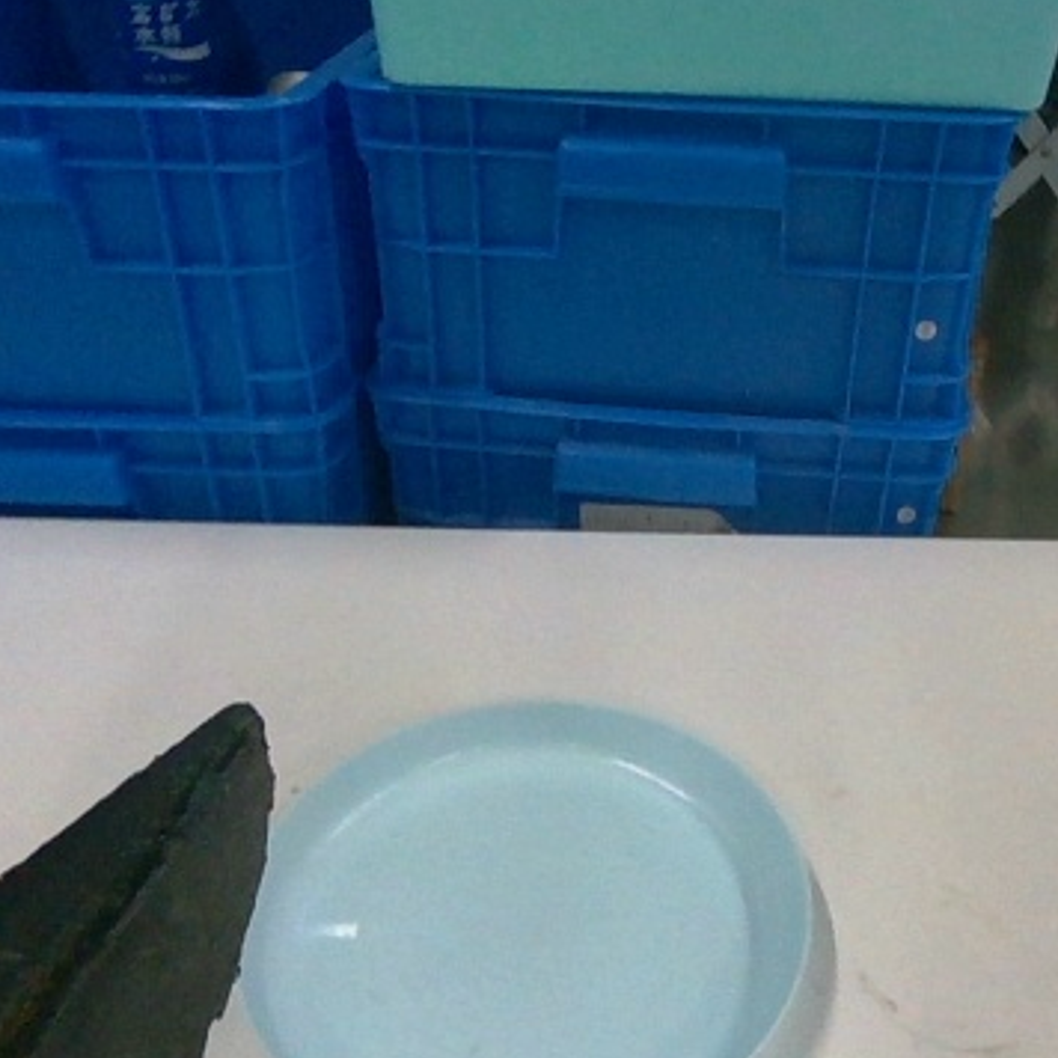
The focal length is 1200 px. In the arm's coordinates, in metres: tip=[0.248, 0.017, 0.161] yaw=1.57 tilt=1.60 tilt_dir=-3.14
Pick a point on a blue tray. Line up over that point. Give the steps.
Blue tray: at (527, 937)
Where the gripper would land: below the image
Offset right in the image ≈ -0.051 m
Offset up in the image ≈ 0.192 m
Image right, in the arm's axes = (cos(yaw), sin(yaw)) = (cos(1.57), sin(1.57)) = (0.001, 1.000)
Image up, in the arm's axes = (-sin(yaw), cos(yaw)) = (-1.000, 0.001)
Move = offset right × image right + offset up × image up = -0.051 × (0.001, 1.000) + 0.192 × (-1.000, 0.001) = (-0.192, -0.051) m
New position = tip + move = (0.248, 0.017) + (-0.192, -0.051) = (0.056, -0.034) m
Length of the move = √((-0.192)² + (-0.051)²) = 0.199 m
Lined up before moving (within 0.02 m)? 0.199 ≥ 0.02, so no
